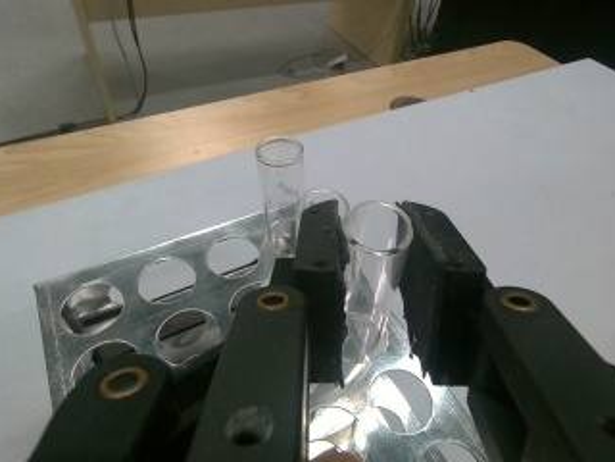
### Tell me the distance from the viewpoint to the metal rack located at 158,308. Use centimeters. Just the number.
13.5

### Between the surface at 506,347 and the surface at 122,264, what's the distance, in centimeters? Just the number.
12.6

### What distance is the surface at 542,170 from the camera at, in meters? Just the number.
0.320

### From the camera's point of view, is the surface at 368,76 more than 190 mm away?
yes

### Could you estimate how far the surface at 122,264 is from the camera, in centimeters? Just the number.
14.5

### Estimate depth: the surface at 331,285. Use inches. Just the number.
3.0

